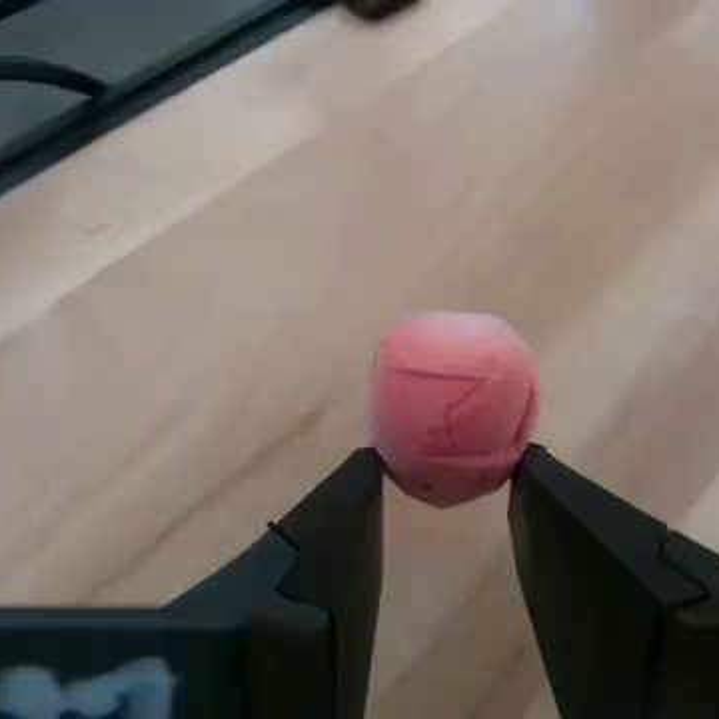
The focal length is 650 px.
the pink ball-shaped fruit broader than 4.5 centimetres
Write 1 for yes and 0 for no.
0
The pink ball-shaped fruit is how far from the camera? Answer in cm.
~9.3 centimetres
